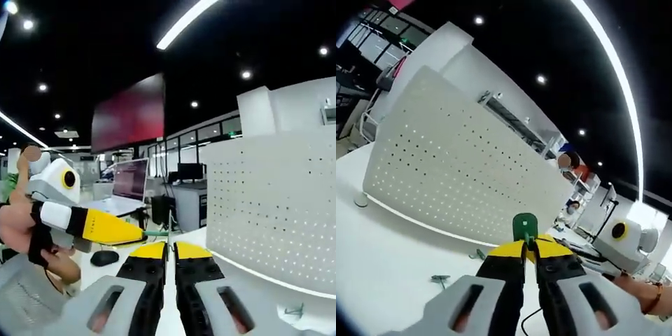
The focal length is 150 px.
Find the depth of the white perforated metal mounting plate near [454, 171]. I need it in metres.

That's 0.4 meters.

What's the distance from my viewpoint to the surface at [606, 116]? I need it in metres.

2.4 meters from the camera.

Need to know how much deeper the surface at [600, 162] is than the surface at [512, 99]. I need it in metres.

Depth difference is 1.4 meters.

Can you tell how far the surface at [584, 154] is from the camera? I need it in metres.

Approximately 4.4 meters.

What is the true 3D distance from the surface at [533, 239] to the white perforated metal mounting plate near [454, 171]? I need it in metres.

0.3 meters

